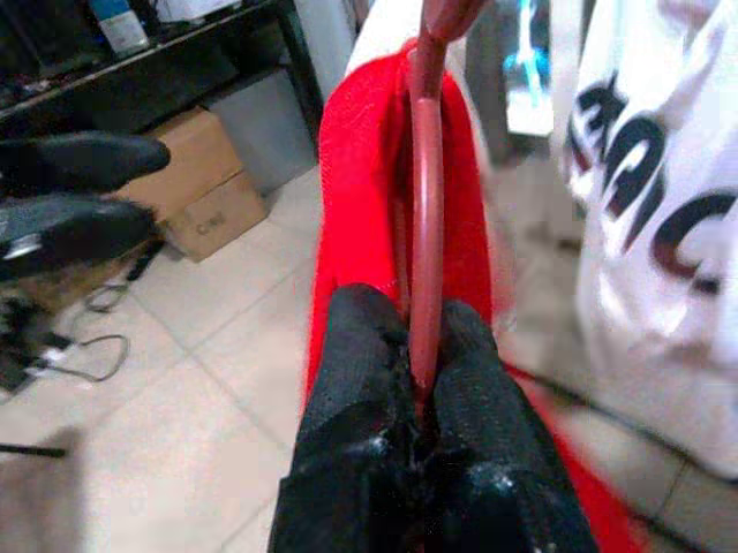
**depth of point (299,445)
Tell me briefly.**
Relative to the camera, point (299,445) sits at a depth of 6.0cm.

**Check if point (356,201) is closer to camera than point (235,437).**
Yes

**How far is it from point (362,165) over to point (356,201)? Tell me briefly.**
Going straight from point (362,165) to point (356,201) covers 0.9cm.

